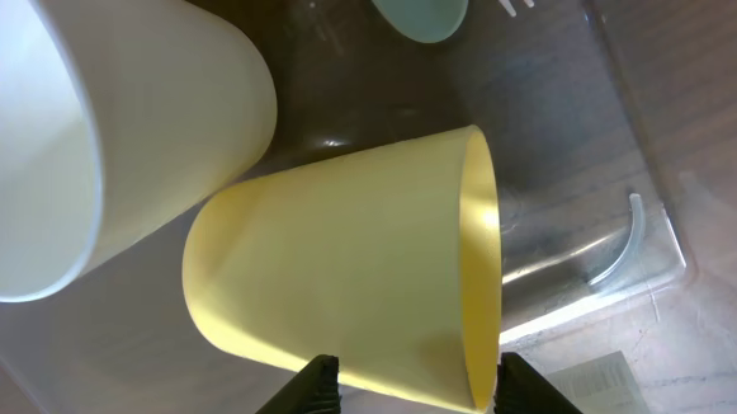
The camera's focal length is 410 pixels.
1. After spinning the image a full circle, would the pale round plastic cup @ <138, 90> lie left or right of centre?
Left.
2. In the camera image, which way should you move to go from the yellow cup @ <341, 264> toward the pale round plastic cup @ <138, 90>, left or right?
Left.
